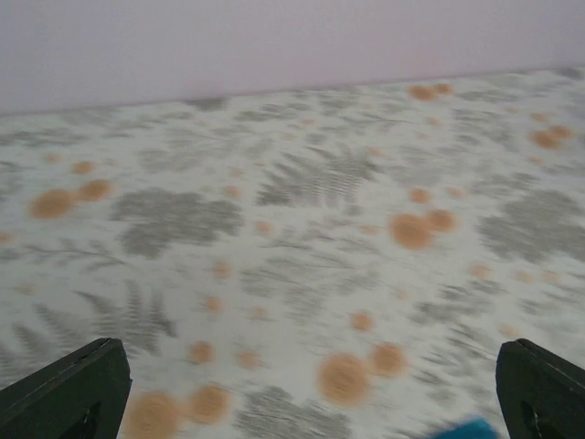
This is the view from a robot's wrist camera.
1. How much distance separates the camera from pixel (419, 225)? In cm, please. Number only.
42
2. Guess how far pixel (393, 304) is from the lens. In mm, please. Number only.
359
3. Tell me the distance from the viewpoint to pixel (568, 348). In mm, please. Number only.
343
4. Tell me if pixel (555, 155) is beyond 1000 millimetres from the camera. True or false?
False
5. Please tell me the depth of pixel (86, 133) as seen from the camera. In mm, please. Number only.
468
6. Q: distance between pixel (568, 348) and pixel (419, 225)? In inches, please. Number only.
7
